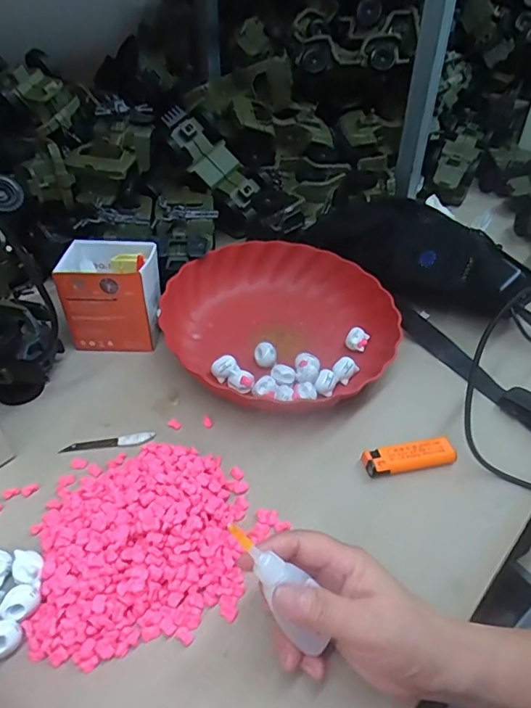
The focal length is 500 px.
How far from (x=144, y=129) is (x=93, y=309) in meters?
0.330

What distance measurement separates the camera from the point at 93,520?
362 millimetres

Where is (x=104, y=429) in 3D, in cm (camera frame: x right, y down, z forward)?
(-15.1, 7.0, 46.5)

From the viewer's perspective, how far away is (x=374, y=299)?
1.813 ft

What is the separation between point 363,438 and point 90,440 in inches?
9.77

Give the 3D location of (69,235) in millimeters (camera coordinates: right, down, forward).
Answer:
(-241, -146, 610)

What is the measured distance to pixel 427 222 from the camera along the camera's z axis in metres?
0.588

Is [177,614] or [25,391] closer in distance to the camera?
[177,614]

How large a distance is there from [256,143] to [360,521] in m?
0.604

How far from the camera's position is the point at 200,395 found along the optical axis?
48.7 cm

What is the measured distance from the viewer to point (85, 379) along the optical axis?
20.28 inches

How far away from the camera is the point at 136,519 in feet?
1.156

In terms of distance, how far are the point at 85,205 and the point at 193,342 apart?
0.770 ft

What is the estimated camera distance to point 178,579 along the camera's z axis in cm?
34.3

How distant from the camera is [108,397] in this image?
0.497m

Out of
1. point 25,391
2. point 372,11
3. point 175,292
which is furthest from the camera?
point 372,11

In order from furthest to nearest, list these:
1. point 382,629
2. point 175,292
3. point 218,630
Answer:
point 175,292, point 218,630, point 382,629

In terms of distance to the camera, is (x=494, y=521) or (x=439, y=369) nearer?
(x=494, y=521)

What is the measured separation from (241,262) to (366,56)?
20.00 inches

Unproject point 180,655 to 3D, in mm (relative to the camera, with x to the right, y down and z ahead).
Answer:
(-55, 194, 320)

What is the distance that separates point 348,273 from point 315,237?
87mm

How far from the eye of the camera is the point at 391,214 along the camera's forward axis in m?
0.596

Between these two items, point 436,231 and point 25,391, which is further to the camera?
point 436,231
